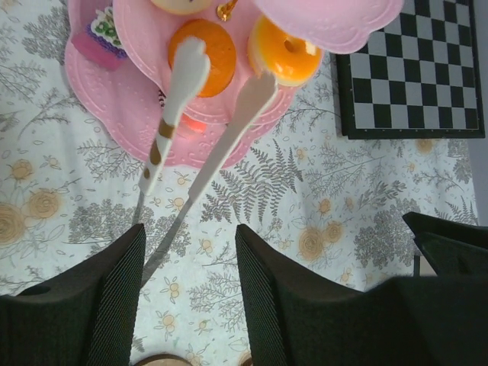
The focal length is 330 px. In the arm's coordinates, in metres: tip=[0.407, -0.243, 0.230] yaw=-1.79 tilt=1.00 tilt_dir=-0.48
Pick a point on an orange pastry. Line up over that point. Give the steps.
Orange pastry: pixel (286, 55)
Spot straight below the gripper: (117, 217)
Offset right in the image ≈ 0.115 m
Offset up in the image ≈ 0.139 m
Image right, in the arm's axes = (cos(yaw), sin(yaw)) = (cos(-1.79), sin(-1.79)) = (-0.217, -0.976)
Image up, in the arm's axes = (-sin(yaw), cos(yaw)) = (0.976, -0.217)
Move = offset right · image right + offset up · image up = 0.115 · (-0.217, -0.976) + 0.139 · (0.976, -0.217) = (0.111, -0.142) m
Target = tip + move = (0.407, -0.243) + (0.111, -0.142) = (0.518, -0.385) m
Length of the move = √(0.111² + (-0.142)²) = 0.180 m
Lined up before the move (within 0.02 m)? 0.180 ≥ 0.02, so no
